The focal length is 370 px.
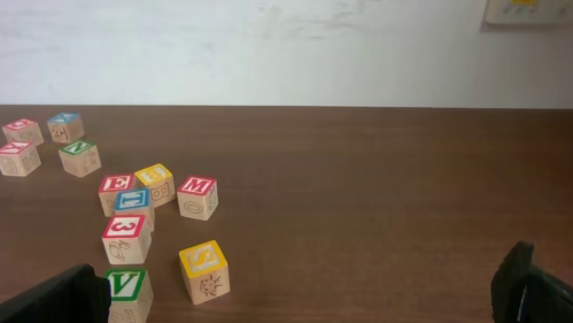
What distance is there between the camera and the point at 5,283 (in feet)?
0.990

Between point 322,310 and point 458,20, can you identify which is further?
point 458,20

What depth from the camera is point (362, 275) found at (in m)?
0.320

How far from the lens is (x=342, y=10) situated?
0.550 metres

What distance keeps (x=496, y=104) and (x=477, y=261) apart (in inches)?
15.96

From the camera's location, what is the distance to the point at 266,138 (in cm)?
53.0

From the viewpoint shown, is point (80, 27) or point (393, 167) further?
point (80, 27)

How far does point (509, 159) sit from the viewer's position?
0.495m

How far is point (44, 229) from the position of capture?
1.172 feet

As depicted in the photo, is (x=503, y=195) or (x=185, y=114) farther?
(x=185, y=114)

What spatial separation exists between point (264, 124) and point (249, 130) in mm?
29

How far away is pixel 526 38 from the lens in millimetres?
582

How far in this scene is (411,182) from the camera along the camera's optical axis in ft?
1.455

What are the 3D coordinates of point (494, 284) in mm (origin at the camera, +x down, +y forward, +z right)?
(31, 95, 52)

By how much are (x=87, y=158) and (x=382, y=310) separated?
361 millimetres

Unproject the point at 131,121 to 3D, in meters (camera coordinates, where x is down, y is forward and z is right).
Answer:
(-0.062, 0.569, -0.239)

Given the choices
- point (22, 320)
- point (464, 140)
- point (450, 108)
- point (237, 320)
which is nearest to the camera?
point (22, 320)

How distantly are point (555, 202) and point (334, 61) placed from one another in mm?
349

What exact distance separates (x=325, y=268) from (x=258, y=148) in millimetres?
221

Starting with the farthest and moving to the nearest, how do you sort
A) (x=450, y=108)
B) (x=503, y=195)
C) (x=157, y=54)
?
(x=450, y=108), (x=157, y=54), (x=503, y=195)

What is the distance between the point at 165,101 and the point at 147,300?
407 millimetres

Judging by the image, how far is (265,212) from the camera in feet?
1.279

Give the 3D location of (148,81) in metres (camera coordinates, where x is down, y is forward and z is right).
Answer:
(-0.130, 0.596, -0.223)
